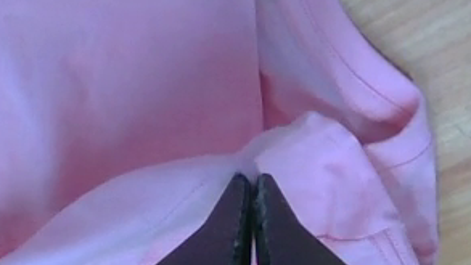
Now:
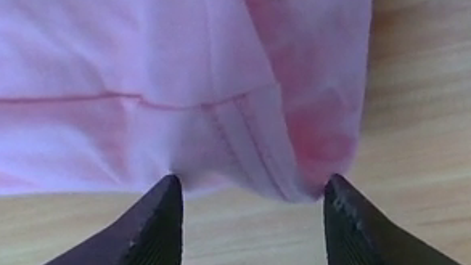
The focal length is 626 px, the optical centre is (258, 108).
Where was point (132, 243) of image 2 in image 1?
on the gripper
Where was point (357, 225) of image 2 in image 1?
on the gripper
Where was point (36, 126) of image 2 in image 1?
hidden
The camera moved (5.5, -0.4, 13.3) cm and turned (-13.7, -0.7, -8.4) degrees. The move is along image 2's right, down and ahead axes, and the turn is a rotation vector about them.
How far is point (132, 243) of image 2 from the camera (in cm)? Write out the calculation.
In image 1: it moves with the camera, so can't triangulate
Depth by eye ≈ 10.0 cm
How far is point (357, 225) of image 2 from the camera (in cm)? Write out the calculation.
In image 1: it moves with the camera, so can't triangulate
Depth by eye ≈ 10.9 cm
